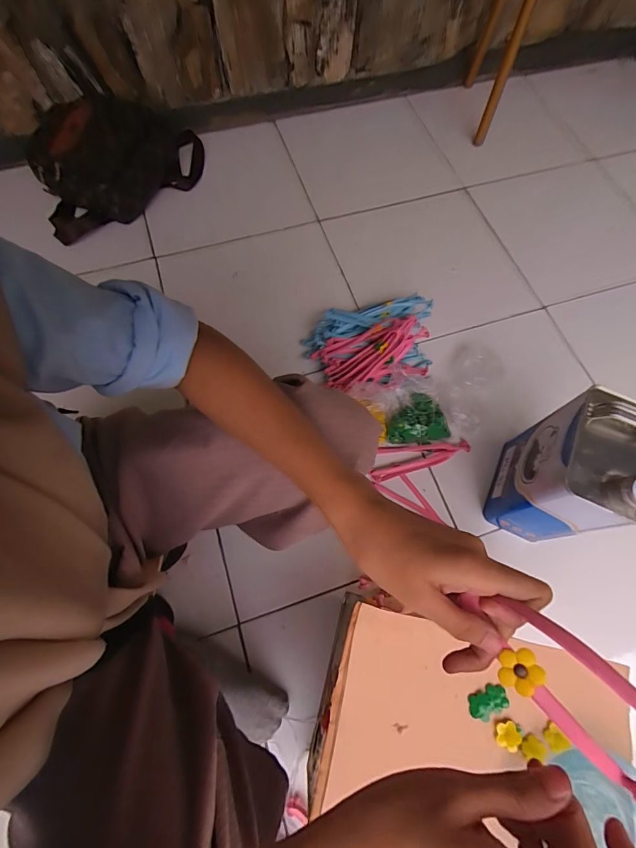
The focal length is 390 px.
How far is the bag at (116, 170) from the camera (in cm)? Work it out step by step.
Endpoints: (42, 186), (193, 131)
Real span ~ 37.6 cm
Apparent span = sqrt((193 - 42)**2 + (186 - 131)**2) = 161 px
Depth = focal length * real span / apparent span = 390 * 37.6 / 161 = 91.1 cm
